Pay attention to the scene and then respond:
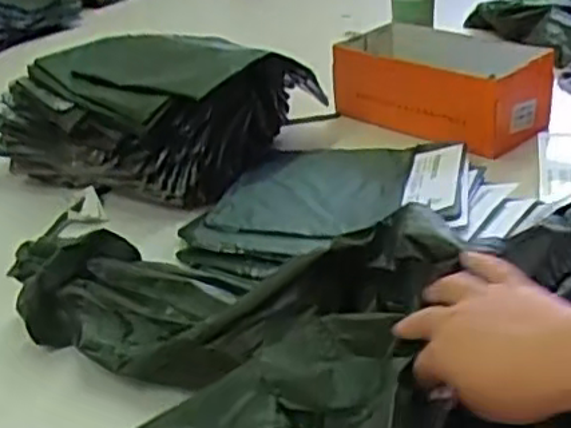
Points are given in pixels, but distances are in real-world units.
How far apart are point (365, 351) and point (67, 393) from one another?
0.955 ft

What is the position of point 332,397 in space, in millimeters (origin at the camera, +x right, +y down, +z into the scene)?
(37, 144, 610)

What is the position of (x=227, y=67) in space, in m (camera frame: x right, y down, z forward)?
(-0.078, -0.198, 1.047)

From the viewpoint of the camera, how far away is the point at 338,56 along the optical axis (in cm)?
113.1

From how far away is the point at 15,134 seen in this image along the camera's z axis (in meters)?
1.09

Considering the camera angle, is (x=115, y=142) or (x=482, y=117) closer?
(x=115, y=142)

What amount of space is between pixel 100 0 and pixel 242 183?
1.16m

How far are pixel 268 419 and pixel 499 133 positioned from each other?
75.2cm

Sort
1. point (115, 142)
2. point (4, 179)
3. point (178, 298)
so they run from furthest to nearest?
point (4, 179)
point (115, 142)
point (178, 298)

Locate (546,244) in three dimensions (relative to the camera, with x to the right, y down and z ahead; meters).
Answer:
(0.226, 0.026, 0.680)

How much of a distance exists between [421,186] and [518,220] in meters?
0.14

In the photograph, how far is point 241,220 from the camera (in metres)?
0.91

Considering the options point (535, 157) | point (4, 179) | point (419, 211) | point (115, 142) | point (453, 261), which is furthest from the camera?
point (535, 157)

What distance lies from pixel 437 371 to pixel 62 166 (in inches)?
28.58

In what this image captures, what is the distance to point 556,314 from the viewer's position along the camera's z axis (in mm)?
440

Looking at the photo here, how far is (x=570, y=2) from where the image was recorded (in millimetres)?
1645

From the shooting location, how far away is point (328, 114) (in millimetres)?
1245

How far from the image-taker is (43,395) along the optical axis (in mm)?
721

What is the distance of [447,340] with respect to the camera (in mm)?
471

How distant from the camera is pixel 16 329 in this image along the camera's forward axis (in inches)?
30.95

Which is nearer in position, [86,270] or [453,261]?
[453,261]

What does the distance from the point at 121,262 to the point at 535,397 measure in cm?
45.2

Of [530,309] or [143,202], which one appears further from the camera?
[143,202]
